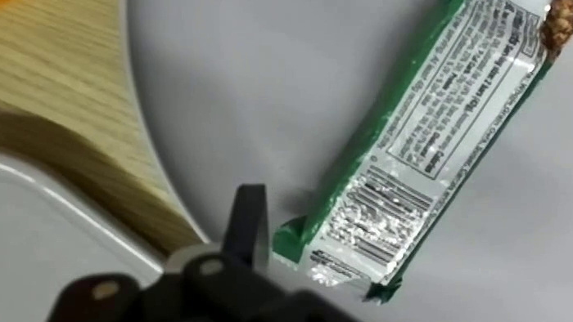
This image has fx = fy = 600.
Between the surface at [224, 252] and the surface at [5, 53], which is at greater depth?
the surface at [5, 53]
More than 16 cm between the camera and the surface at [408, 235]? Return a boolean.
true
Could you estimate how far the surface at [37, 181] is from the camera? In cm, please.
22.7 cm
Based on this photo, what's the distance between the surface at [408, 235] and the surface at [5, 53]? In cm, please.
16.4 cm
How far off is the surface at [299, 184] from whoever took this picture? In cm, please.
23.2 cm
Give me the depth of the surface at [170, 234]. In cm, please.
24.9 cm
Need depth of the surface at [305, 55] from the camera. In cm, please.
21.5 cm
